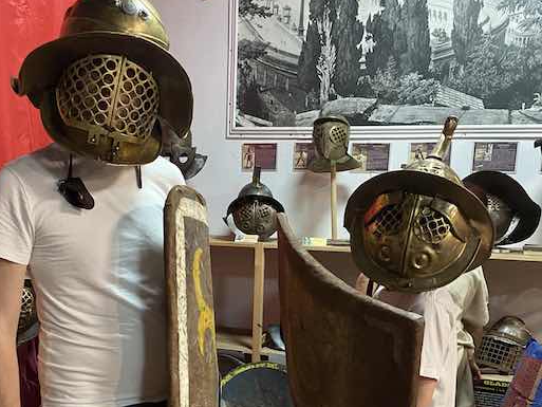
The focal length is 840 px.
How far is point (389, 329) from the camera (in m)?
1.53
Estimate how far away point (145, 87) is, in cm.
184.1
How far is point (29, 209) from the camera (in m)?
1.80
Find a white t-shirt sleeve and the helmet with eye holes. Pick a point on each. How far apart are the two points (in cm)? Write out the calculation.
White t-shirt sleeve: at (8, 220), depth: about 179.4 cm
Helmet with eye holes: at (418, 225), depth: about 183.6 cm
Gap across the image: about 88.0 cm
Depth gap = 183.6 - 179.4 = 4.2 cm
Straight-line distance = sqrt(gap across the image^2 + depth gap^2) = sqrt(88.0^2 + 4.2^2) = 88.1 cm
